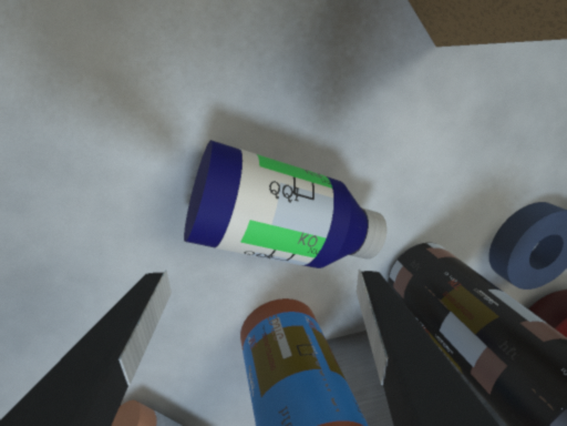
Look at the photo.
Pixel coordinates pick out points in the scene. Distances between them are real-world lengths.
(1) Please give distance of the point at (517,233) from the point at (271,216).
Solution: 211 mm
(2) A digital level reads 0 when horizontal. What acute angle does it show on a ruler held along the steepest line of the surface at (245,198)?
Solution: 24 degrees
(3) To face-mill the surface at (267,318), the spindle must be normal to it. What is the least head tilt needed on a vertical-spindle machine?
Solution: 89 degrees
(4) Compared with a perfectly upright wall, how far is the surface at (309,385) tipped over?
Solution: 0 degrees
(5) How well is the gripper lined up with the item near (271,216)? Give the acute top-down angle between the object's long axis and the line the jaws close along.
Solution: 22 degrees
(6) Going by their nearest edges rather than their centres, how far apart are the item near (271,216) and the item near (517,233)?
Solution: 131 mm
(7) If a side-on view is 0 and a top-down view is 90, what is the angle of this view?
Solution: 62 degrees
